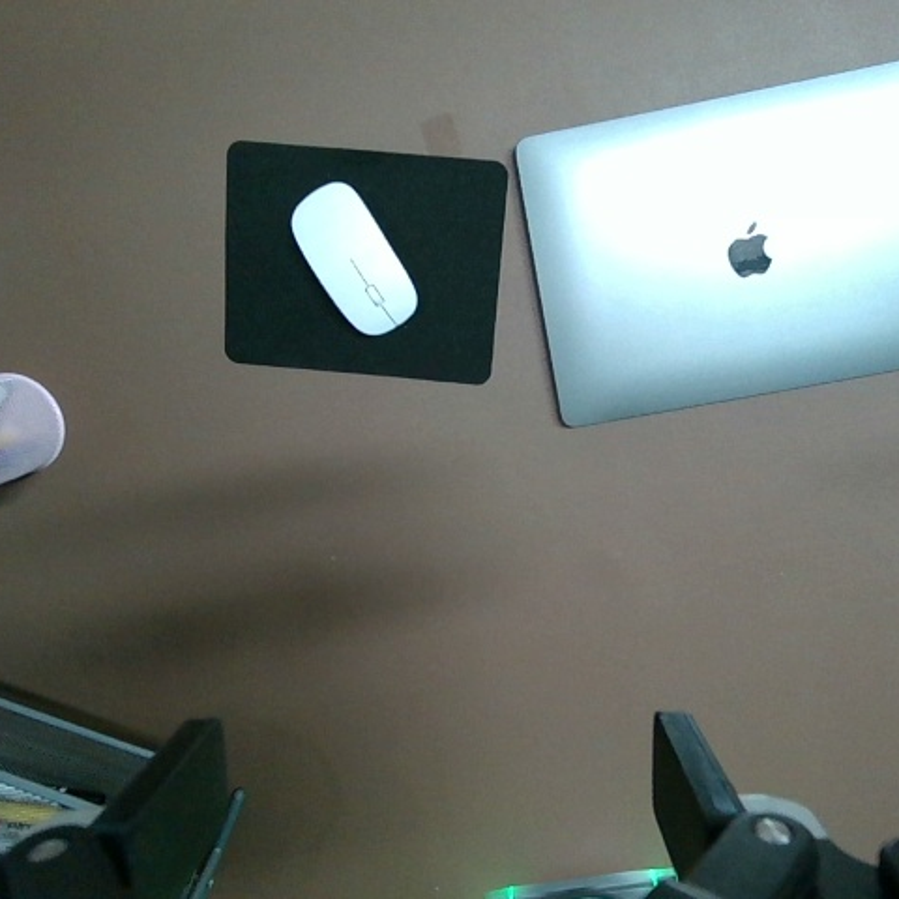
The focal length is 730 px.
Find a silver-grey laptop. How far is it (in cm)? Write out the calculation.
Pixel: (759, 242)
Opposite edges: (731, 98), (783, 388)
Apparent size = sqrt((783 - 731)^2 + (388 - 98)^2) = 295 px
True size: about 20.8 cm
Depth = focal length * true size / apparent size = 730 * 20.8 / 295 = 51.5 cm
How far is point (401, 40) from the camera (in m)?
0.505
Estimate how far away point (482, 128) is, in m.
0.516
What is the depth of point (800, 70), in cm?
49.9
